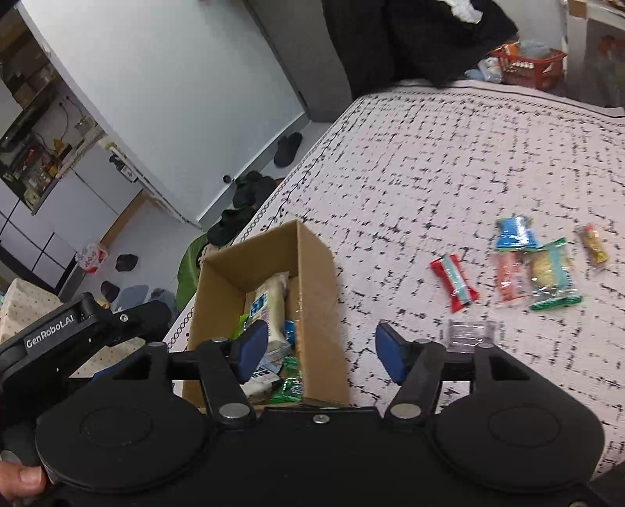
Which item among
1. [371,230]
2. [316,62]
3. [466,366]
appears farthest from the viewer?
[316,62]

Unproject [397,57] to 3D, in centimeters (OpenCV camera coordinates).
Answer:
(16.3, -42.3, 49.4)

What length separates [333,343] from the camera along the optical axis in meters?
0.271

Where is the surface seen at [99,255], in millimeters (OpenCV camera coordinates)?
(-1747, -14, 1808)

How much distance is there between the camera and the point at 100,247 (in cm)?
183.2

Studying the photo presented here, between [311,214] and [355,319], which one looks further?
[311,214]

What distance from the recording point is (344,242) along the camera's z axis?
0.400 m

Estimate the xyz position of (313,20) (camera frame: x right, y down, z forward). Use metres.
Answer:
(-0.034, -1.066, 0.989)

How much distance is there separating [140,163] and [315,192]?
104.8cm

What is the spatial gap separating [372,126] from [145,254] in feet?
5.277

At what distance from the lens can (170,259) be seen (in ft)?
4.582

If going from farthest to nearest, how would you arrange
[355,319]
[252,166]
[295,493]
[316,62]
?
[252,166] > [316,62] > [355,319] > [295,493]

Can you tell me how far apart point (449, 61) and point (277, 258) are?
0.550 m

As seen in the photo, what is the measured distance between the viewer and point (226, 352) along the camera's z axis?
0.294 feet

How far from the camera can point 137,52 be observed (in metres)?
0.816

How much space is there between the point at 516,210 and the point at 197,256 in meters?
1.298

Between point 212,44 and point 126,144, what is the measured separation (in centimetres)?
62.5

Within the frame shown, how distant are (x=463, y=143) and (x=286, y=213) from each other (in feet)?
1.029

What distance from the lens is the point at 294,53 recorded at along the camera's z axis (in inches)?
48.70

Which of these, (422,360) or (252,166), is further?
(252,166)

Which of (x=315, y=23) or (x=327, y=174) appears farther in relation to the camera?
(x=315, y=23)

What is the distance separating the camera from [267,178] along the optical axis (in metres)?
1.356

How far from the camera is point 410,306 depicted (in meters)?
0.304
